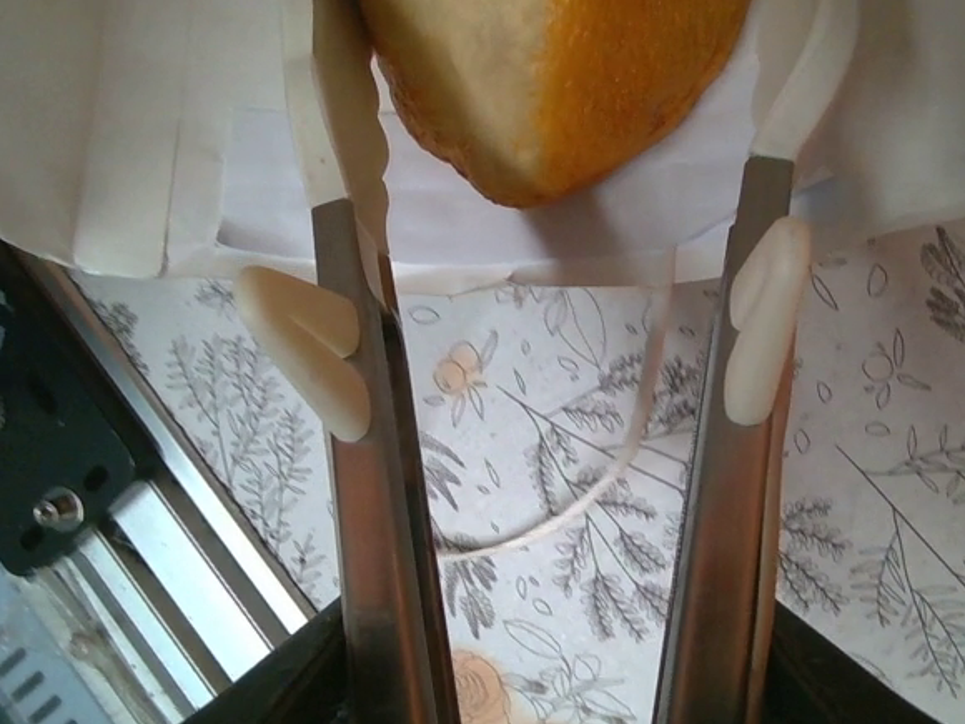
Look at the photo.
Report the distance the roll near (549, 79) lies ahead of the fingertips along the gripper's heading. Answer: In the gripper's forward direction, the gap from the tips to the roll near (549, 79) measures 4.5 centimeters.
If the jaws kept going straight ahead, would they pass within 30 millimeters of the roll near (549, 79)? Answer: no
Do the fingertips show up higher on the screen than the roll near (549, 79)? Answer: No.
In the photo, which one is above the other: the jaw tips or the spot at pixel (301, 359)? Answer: The spot at pixel (301, 359) appears above the jaw tips in the photo.
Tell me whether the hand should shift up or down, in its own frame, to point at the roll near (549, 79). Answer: To aim directly at the roll near (549, 79), the end effector must shift, in its own frame, up.
